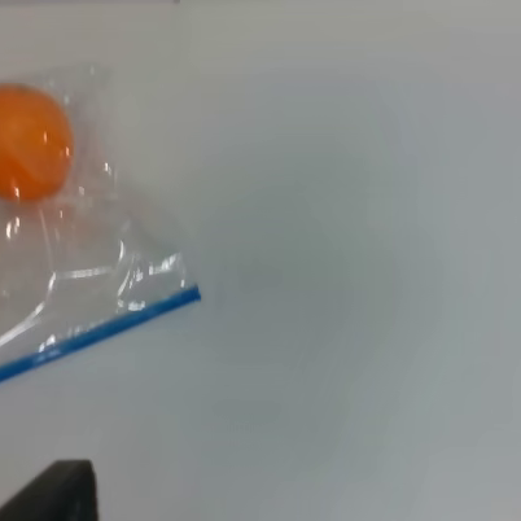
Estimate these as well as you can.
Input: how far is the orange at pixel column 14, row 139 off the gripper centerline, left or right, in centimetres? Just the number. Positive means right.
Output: -16.1
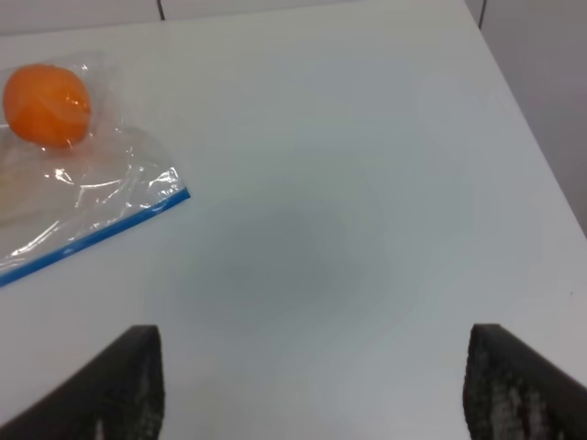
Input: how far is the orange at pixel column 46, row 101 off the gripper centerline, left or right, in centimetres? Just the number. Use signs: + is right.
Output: -20.7
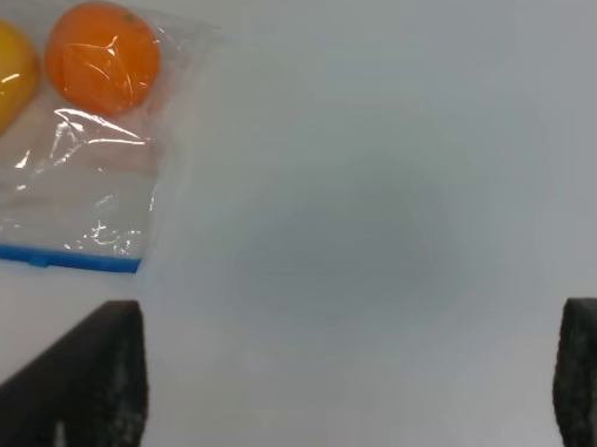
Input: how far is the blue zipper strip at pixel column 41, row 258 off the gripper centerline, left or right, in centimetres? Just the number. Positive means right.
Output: -16.8
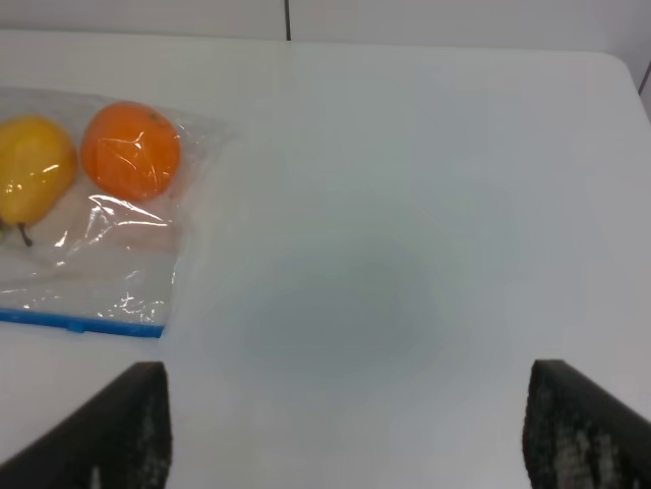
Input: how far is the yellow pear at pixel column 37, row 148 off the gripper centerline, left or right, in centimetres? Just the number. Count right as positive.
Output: -21.5
